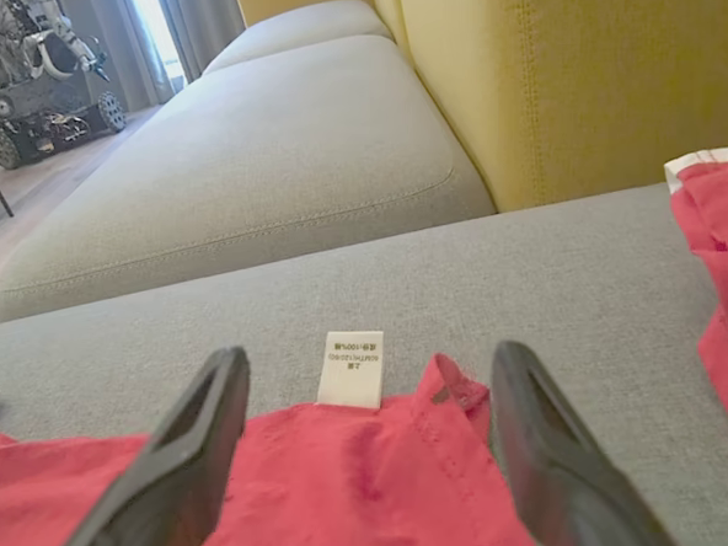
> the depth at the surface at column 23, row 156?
The depth of the surface at column 23, row 156 is 310.0 centimetres.
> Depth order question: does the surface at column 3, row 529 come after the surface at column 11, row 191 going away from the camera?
No
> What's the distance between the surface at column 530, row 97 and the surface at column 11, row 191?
The Euclidean distance from the surface at column 530, row 97 to the surface at column 11, row 191 measures 268.8 centimetres.
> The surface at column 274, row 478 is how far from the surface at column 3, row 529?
The vector from the surface at column 3, row 529 to the surface at column 274, row 478 has a length of 11.2 centimetres.
